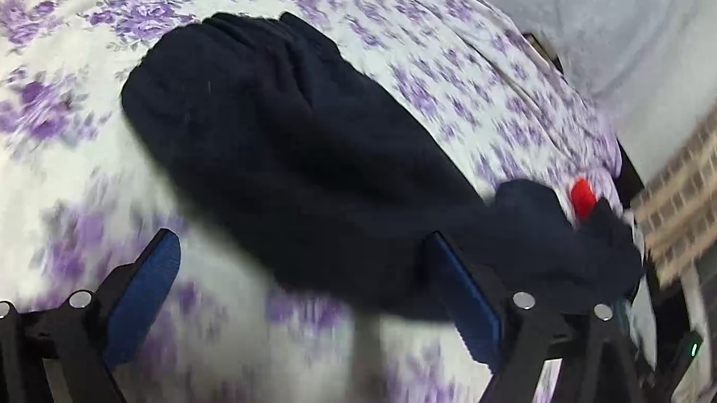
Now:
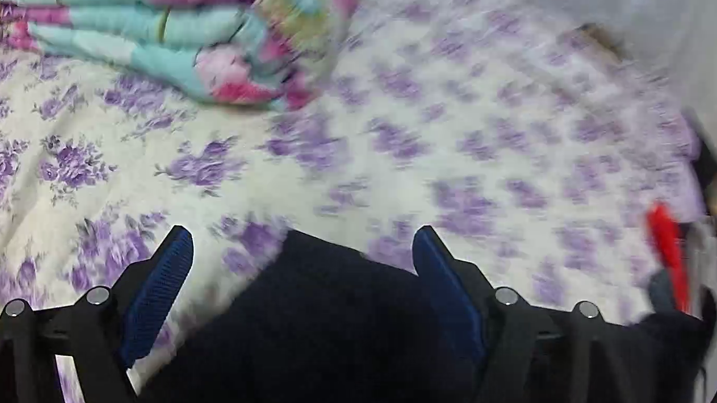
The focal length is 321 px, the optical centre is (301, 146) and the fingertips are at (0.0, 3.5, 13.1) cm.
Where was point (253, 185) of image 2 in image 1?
[264, 6]
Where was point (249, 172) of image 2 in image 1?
out of view
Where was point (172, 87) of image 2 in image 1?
out of view
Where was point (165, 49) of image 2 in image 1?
out of view
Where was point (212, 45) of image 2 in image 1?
out of view
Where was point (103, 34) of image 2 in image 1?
out of view
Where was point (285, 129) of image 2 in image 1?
out of view
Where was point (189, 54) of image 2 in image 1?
out of view
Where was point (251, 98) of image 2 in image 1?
out of view
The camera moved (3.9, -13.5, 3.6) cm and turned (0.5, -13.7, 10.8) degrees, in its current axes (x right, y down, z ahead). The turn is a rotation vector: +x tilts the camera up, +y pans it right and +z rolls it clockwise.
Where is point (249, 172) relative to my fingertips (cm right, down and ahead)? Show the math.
Same point in image 1: out of view, so can't triangulate
Depth ≈ 21.5 cm
Right of the camera = (x − centre x) × depth ÷ focal length = (249 − 301) × 21.5 ÷ 321 = -3.5 cm
Down from the camera = (y − centre y) × depth ÷ focal length = (172 − 146) × 21.5 ÷ 321 = 1.7 cm
Offset = (right, down, depth) − fingertips = (-3.5, 1.7, 21.5) − (0.0, 3.5, 13.1) = (-3.5, -1.8, 8.4) cm
Between the fingers? no
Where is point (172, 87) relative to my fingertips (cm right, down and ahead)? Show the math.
Same point in image 1: out of view, so can't triangulate
Depth ≈ 26.1 cm
Right of the camera ≈ -11.3 cm
Down from the camera ≈ -5.2 cm
Offset = (right, down, depth) − fingertips = (-11.3, -5.2, 26.1) − (0.0, 3.5, 13.1) = (-11.3, -8.7, 13.0) cm
Between the fingers? no
